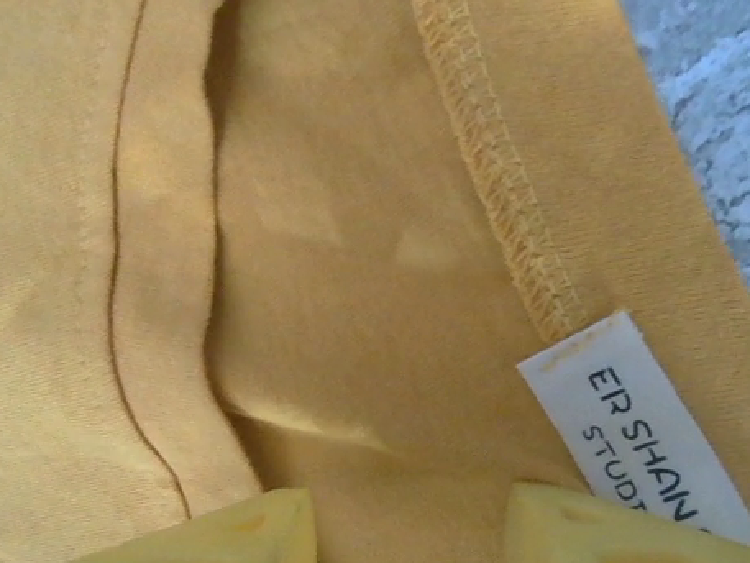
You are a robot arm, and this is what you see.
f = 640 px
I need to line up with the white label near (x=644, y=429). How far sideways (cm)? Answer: right 3
